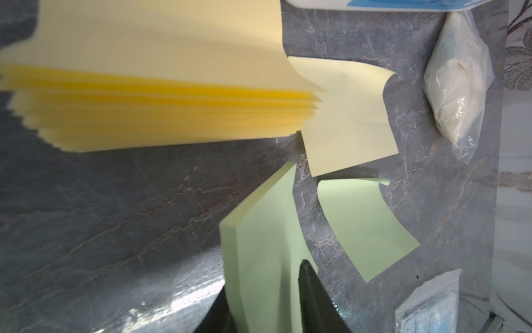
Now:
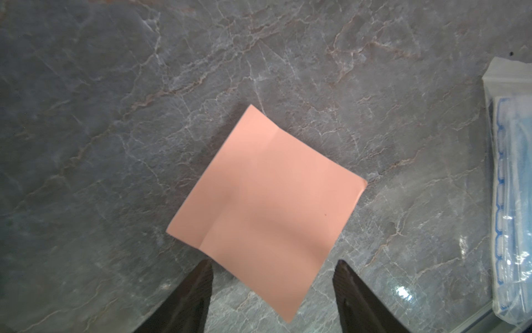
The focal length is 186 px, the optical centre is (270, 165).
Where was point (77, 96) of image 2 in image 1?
out of view
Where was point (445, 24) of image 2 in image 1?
[370, 282]
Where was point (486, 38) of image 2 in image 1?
[399, 276]
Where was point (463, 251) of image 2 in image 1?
out of view
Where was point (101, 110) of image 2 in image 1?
out of view
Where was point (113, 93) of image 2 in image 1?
out of view
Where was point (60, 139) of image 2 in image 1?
out of view
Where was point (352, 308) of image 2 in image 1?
on the gripper
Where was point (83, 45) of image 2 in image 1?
out of view
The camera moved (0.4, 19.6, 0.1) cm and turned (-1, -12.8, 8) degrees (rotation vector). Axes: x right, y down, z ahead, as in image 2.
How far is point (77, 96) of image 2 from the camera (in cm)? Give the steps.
Same point in image 1: out of view, so can't triangulate
Estimated depth ~ 9.0 cm
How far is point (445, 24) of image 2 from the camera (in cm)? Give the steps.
Same point in image 1: (370, 282)
Lens distortion: small, but non-square pixels can throw off triangulation
Estimated depth ~ 15.3 cm
